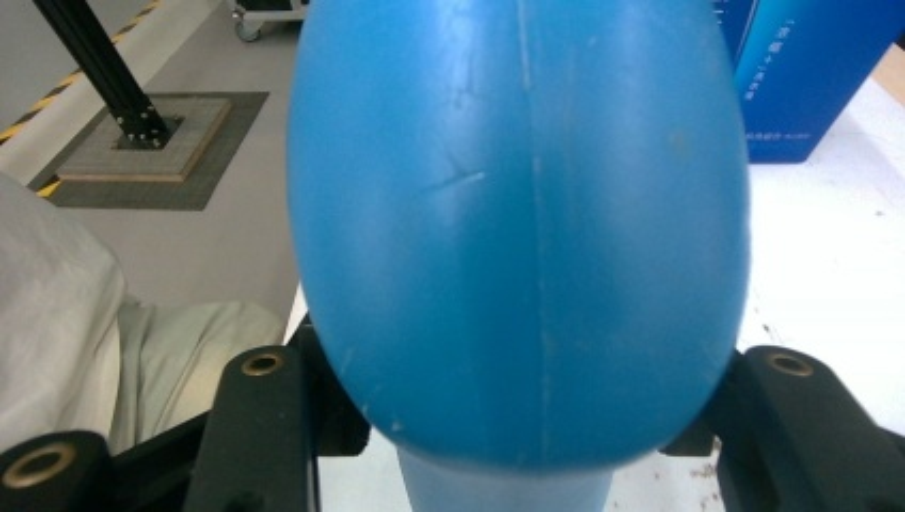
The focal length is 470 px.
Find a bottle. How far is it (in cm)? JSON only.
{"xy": [524, 233], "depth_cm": 5.3}
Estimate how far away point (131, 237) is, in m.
1.247
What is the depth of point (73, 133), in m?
1.626
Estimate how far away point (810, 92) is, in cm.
31.8
